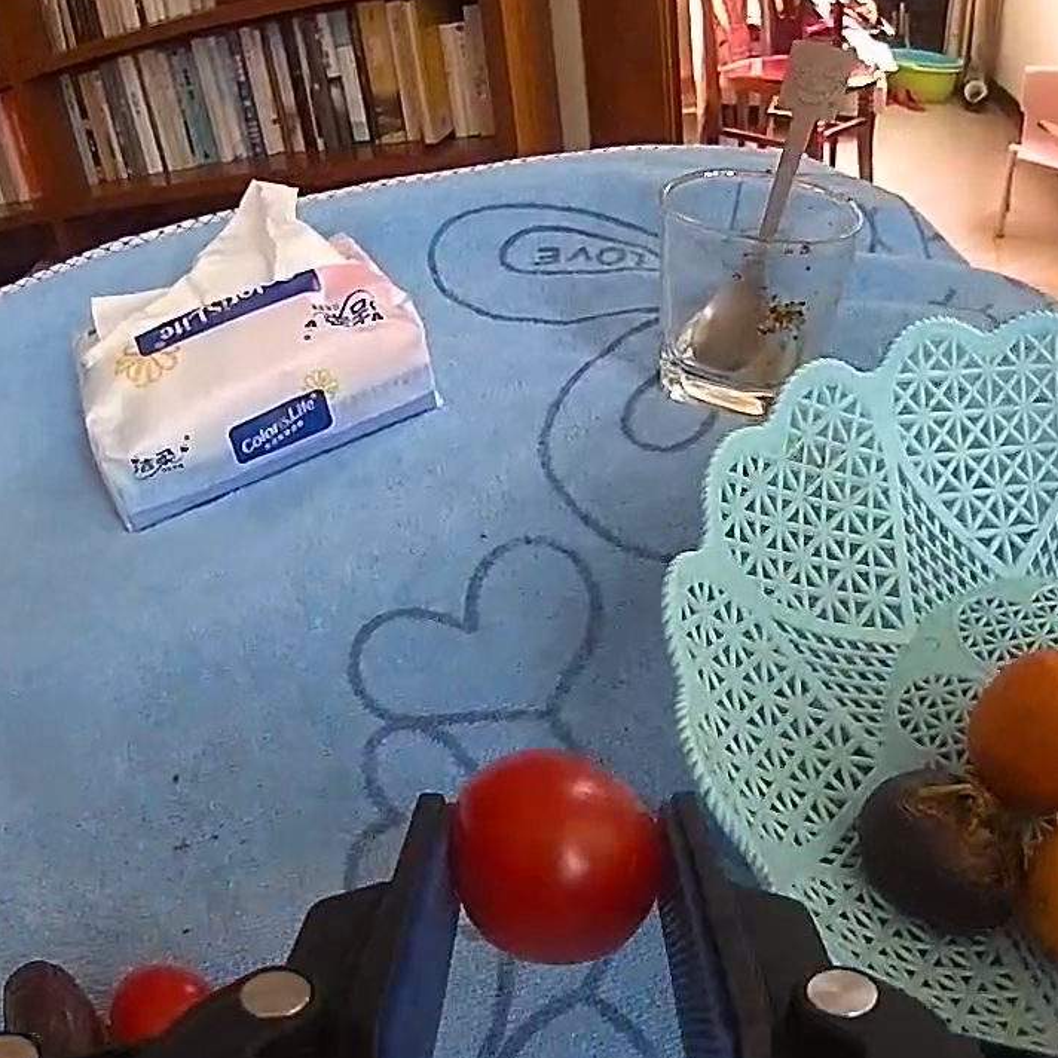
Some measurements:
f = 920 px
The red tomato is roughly 3 cm across.
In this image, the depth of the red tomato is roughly 10 cm.
